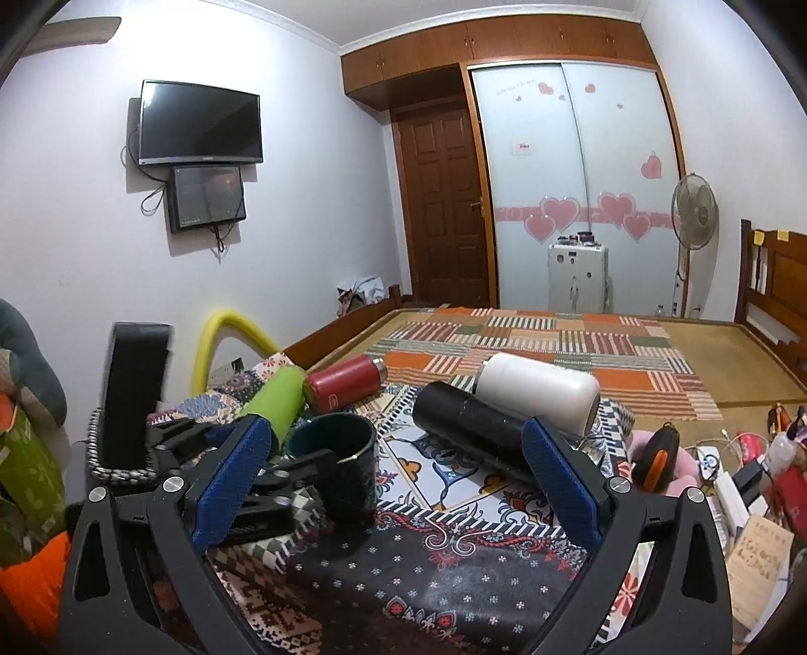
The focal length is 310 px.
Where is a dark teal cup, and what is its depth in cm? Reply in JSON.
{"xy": [348, 492], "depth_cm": 21.9}
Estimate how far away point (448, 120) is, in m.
2.38
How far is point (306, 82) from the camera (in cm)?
163.6
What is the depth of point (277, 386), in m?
0.41
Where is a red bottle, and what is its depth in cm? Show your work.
Position in the image: (357, 378)
Edges: (338, 363), (353, 402)
Span in pixels = √((353 - 338)² + (402 - 363)²) = 42 px
Physical span ≈ 6.1 cm
Depth = focal length · physical span / span in pixels = 310 · 6.1 / 42 = 45.0 cm
